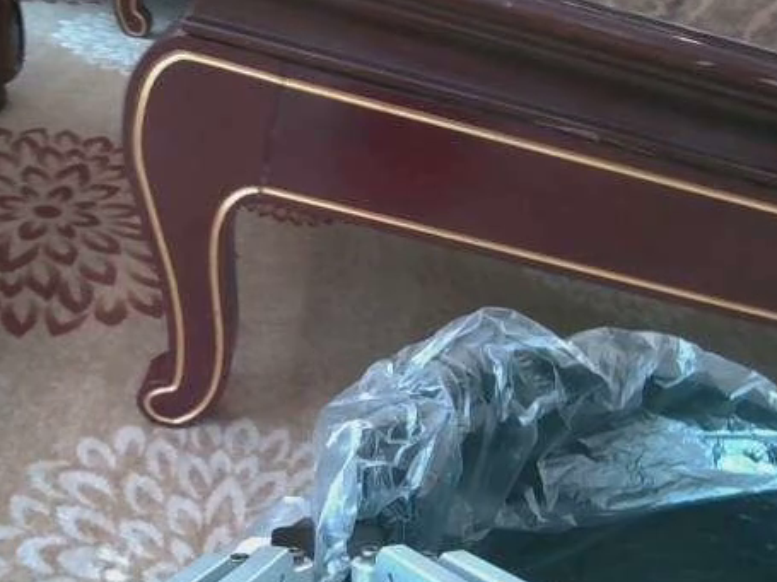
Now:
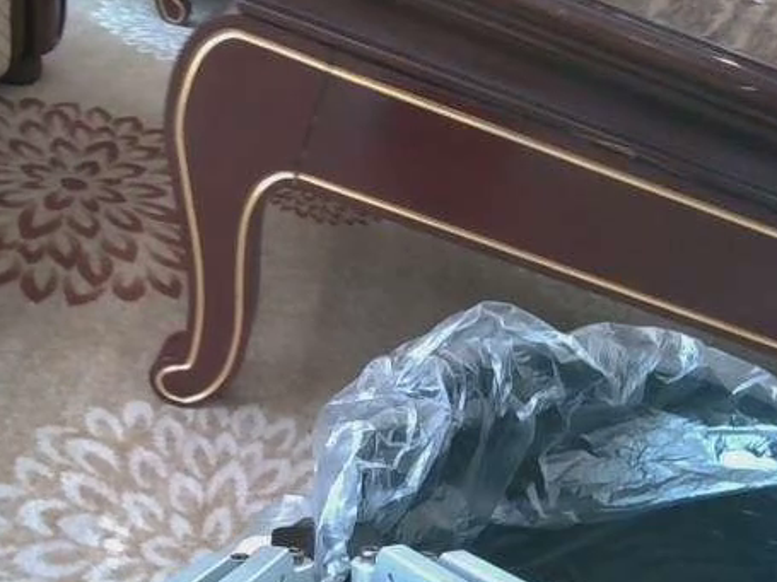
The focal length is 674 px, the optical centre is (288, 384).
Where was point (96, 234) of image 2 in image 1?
[74, 260]
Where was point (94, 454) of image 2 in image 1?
[89, 485]
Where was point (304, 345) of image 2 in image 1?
[292, 352]
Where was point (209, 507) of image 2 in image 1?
[208, 528]
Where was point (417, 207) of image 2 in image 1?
[386, 210]
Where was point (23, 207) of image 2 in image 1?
out of view
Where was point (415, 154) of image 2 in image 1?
[378, 158]
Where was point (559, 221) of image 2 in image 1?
[530, 210]
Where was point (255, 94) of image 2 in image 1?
[210, 113]
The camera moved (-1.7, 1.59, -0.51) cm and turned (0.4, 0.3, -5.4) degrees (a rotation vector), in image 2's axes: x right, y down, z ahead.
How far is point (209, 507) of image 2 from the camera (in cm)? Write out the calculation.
Same point in image 1: (208, 528)
Lens distortion: small
Corrected for the turn = (208, 528) rotated by (-0.4, -0.3, 5.4) degrees = (191, 525)
Parallax in x = 191 - 209 = -18 px
Pixels from centre = 191 - 288 = -97 px
Depth = (focal length * move right - pixels from centre * move ahead) / parallax = (674 * (-1.7) - (-97) * (-0.51)) / (-18) = (-1145.8 - 49.47) / (-18) = -1195.27 / (-18) = 66.4 cm
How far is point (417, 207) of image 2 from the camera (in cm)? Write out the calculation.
Same point in image 1: (386, 210)
Lens distortion: small
Corrected for the turn = (386, 210) rotated by (-0.4, -0.3, 5.4) degrees = (398, 225)
Parallax in x = 398 - 417 = -19 px
Pixels from centre = 398 - 288 = 110 px
Depth = (focal length * move right - pixels from centre * move ahead) / parallax = (674 * (-1.7) - 110 * (-0.51)) / (-19) = (-1145.8 - (-56.1)) / (-19) = -1089.7 / (-19) = 57.4 cm
